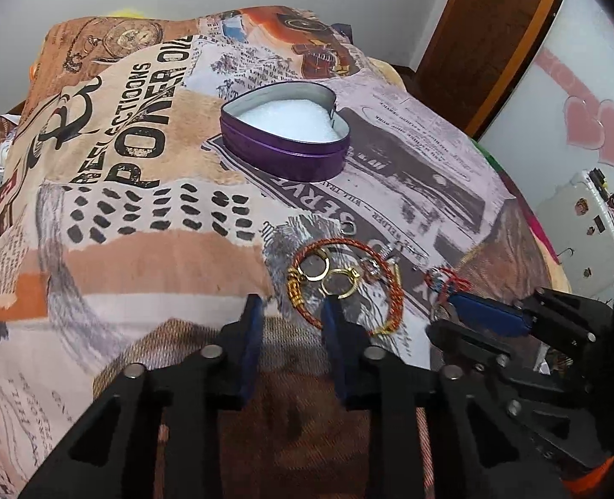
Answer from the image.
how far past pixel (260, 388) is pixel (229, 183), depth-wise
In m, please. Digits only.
0.077
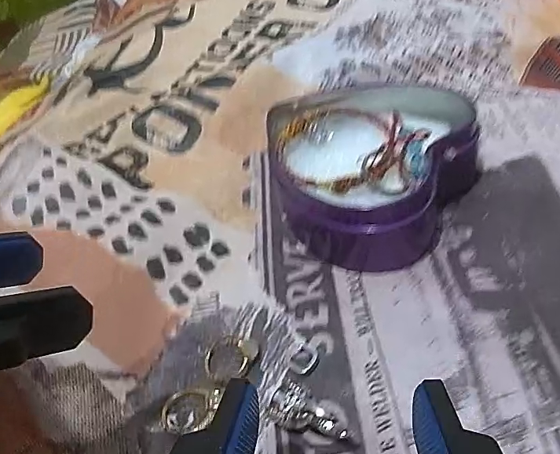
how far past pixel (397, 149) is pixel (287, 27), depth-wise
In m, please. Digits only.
0.129
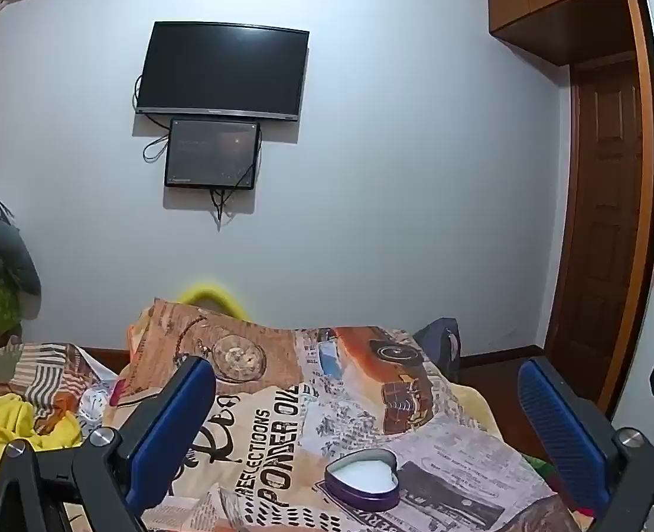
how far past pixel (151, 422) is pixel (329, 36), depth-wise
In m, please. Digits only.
1.404
